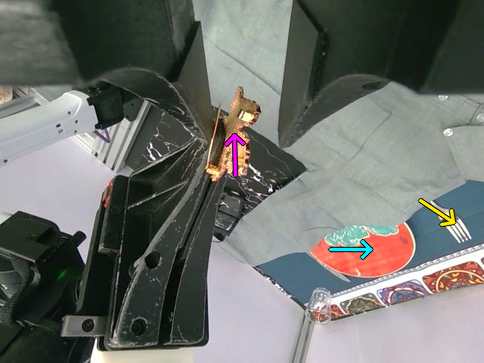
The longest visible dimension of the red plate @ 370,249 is 0.213 meters.
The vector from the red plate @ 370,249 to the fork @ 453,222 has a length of 0.159 meters.
